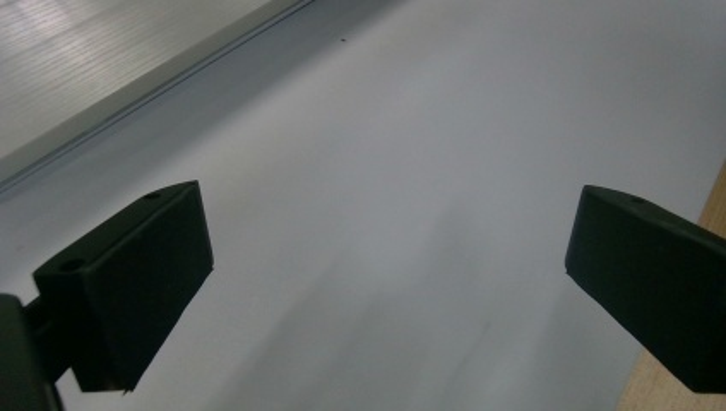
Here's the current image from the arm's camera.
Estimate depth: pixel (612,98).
0.193 meters.
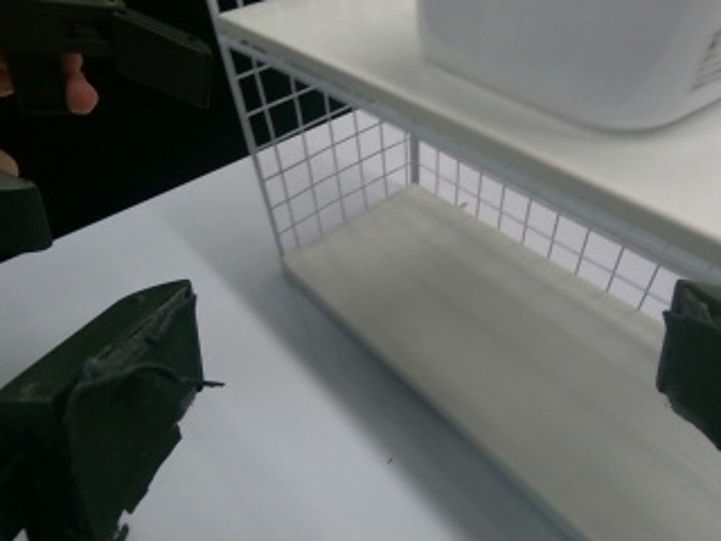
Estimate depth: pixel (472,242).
0.400 meters.
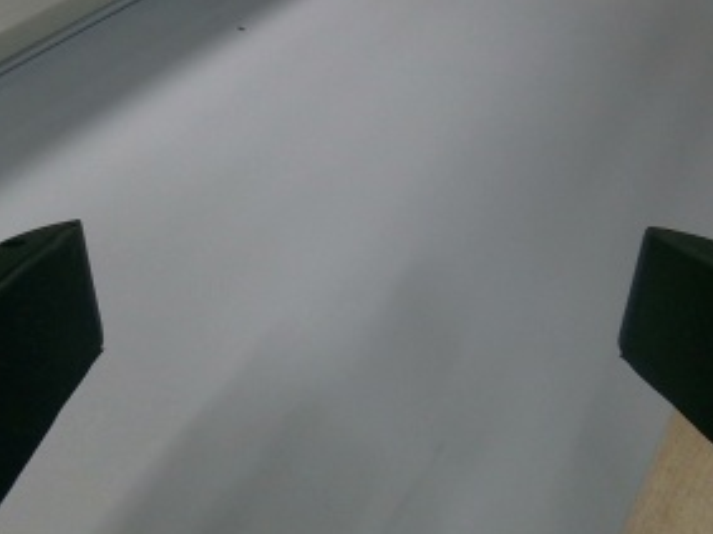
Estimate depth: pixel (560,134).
0.206 meters.
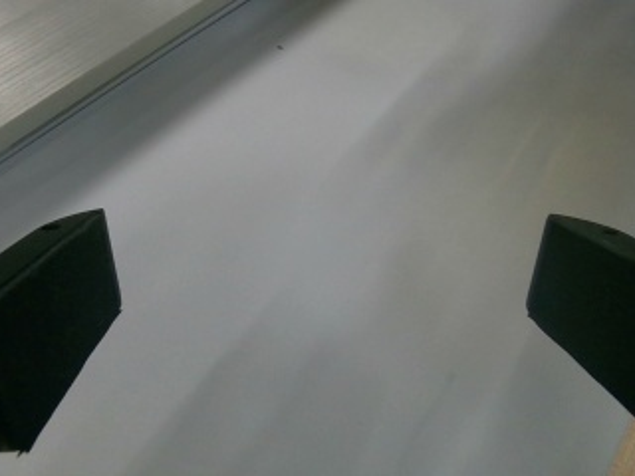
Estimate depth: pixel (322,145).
0.182 meters.
